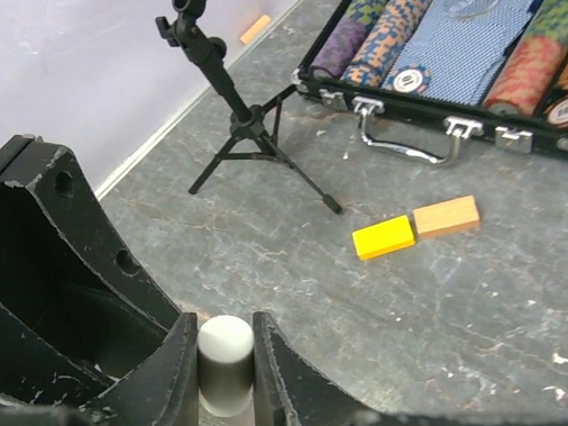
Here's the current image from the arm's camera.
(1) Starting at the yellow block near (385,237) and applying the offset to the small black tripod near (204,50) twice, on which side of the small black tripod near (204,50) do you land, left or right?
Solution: Left
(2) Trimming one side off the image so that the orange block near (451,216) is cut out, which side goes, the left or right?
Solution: Right
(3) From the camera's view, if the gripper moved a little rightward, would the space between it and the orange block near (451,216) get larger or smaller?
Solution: Smaller
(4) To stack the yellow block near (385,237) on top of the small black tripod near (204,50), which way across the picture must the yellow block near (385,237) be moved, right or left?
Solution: Left
